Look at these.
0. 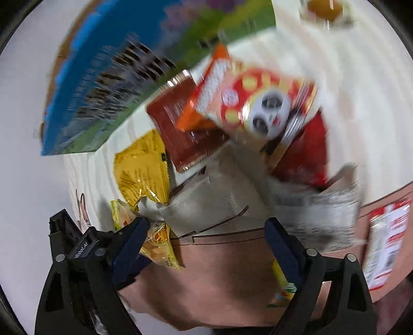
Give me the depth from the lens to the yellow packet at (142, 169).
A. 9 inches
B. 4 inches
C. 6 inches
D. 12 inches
C. 6 inches
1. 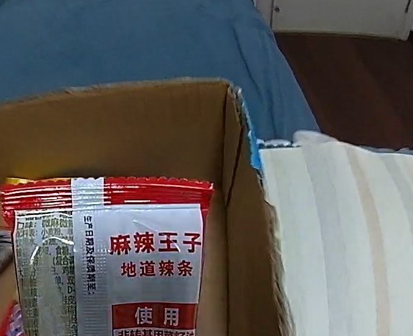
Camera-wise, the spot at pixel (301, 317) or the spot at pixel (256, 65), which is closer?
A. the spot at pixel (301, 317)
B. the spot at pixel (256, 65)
A. the spot at pixel (301, 317)
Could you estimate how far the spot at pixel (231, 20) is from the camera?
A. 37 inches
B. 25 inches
A. 37 inches
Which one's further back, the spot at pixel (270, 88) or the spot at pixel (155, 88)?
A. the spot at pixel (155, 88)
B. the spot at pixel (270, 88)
B. the spot at pixel (270, 88)
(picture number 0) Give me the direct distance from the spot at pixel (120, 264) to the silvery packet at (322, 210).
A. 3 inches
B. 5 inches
B. 5 inches
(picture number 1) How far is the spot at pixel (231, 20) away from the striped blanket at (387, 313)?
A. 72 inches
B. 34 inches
B. 34 inches
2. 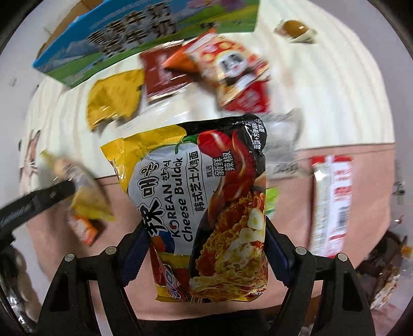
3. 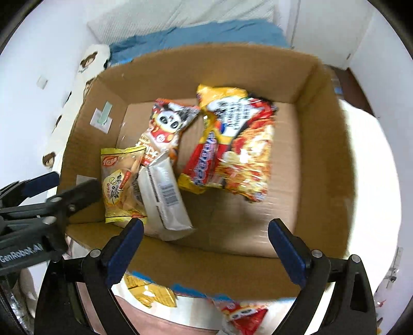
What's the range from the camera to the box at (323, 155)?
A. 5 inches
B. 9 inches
A. 5 inches
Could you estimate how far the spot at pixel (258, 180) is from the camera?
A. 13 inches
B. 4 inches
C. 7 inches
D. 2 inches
C. 7 inches
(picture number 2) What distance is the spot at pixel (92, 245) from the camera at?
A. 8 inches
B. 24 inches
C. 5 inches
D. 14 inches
A. 8 inches
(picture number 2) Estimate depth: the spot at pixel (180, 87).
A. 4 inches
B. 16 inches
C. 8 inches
C. 8 inches
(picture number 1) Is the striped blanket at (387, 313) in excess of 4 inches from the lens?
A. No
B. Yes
B. Yes
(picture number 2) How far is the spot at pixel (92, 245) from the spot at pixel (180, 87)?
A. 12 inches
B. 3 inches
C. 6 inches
A. 12 inches
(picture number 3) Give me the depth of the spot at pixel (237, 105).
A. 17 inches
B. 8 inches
B. 8 inches
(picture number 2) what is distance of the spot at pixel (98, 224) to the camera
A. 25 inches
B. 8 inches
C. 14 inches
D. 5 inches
B. 8 inches
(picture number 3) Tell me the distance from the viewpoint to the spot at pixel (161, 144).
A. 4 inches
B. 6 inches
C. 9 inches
C. 9 inches
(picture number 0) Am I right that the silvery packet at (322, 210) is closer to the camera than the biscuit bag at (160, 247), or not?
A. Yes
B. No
A. Yes
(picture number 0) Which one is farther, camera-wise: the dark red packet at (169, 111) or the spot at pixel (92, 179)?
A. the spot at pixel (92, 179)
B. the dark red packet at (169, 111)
A. the spot at pixel (92, 179)
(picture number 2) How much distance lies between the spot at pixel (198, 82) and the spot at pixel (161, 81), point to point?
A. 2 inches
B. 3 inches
A. 2 inches
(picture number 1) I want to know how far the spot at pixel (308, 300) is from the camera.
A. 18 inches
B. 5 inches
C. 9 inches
C. 9 inches
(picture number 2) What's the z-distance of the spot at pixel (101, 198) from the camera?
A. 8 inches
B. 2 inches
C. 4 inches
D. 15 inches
A. 8 inches
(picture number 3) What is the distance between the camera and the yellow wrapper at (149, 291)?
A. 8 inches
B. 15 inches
A. 8 inches
